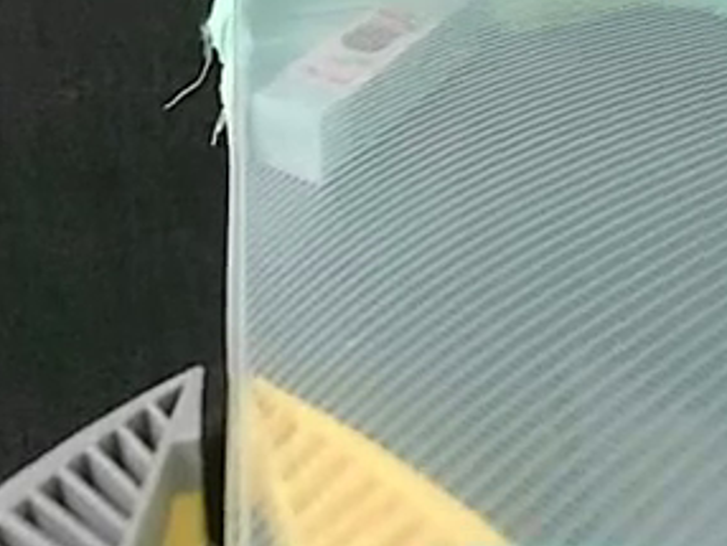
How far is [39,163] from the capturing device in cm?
24.5

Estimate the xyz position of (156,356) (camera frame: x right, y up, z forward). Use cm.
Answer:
(-4.4, -1.8, 24.3)

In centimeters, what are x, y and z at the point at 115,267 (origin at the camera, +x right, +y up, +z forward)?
(-5.3, 0.1, 24.4)

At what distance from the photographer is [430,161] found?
21.1cm

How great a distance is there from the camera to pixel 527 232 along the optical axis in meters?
0.20

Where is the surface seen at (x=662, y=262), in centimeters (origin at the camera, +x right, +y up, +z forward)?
(4.8, 0.2, 19.2)

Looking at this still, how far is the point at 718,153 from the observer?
0.20 m

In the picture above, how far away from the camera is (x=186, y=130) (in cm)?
24.5

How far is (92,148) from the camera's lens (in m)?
0.24

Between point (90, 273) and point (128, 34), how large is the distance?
53 millimetres

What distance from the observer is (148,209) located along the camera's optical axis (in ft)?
0.80

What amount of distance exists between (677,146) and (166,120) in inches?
4.13

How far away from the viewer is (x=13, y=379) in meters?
0.24

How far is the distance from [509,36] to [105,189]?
0.09 m

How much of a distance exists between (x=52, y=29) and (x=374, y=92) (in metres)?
0.08

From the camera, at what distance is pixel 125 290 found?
24.4cm
